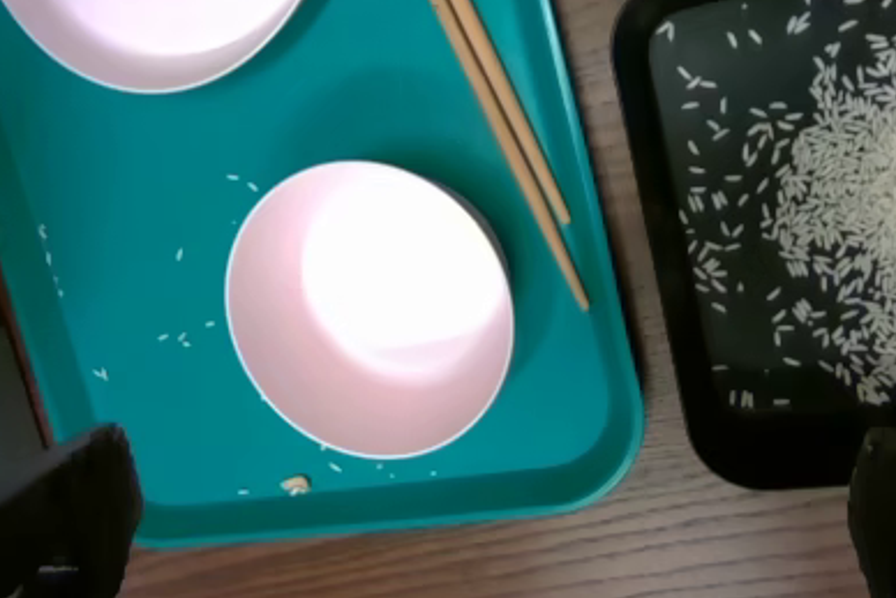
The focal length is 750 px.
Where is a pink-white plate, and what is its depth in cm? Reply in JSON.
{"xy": [366, 278], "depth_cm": 33.4}
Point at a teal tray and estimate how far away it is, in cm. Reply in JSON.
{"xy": [105, 165], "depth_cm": 36.5}
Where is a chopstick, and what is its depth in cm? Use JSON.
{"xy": [479, 79], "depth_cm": 30.6}
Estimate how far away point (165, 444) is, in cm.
38.4
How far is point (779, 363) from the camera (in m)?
0.293
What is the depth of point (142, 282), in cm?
37.0
